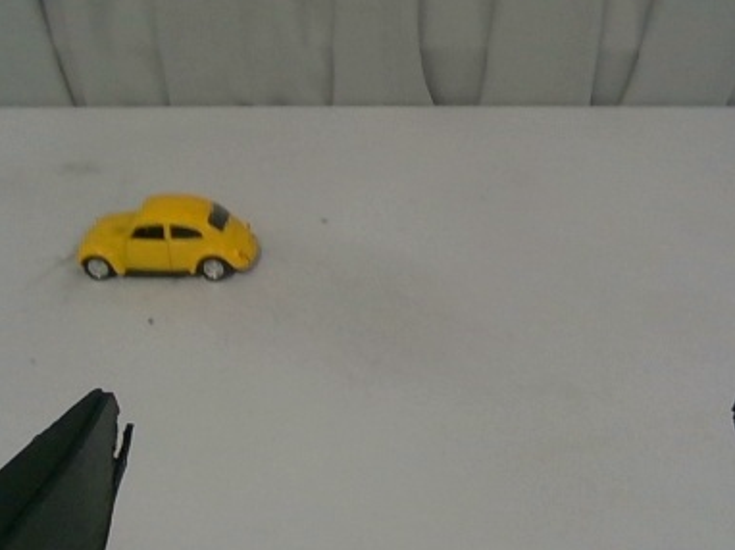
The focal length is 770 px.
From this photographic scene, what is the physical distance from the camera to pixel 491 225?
0.634 metres

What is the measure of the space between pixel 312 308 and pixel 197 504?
0.541ft

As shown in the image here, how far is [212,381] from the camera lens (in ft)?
1.540

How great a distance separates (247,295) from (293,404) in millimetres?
107

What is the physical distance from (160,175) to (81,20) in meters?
0.163

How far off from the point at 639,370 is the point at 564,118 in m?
0.386

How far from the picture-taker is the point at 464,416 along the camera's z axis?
0.456 metres

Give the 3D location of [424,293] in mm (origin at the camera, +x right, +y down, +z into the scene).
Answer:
(40, 12, 548)

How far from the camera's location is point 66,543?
8.4 cm

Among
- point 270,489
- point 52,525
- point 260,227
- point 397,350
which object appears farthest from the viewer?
point 260,227

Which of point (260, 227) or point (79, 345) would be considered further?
point (260, 227)

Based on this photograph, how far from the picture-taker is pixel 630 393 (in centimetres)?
47.5

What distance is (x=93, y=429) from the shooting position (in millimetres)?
90

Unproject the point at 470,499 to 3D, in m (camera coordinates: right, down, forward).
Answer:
(0.053, 0.116, 0.410)

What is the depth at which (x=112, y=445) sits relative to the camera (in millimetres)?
97

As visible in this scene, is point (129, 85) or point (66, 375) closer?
point (66, 375)

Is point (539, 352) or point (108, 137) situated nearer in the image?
point (539, 352)

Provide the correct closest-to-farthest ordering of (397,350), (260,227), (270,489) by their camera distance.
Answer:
(270,489), (397,350), (260,227)

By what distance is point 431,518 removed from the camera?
1.310 ft

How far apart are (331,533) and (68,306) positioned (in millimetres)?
252

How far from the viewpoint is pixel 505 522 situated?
39.8 centimetres

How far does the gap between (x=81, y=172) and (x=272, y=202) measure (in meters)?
0.184

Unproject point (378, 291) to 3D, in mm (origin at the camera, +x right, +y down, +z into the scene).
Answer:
(7, 11, 546)
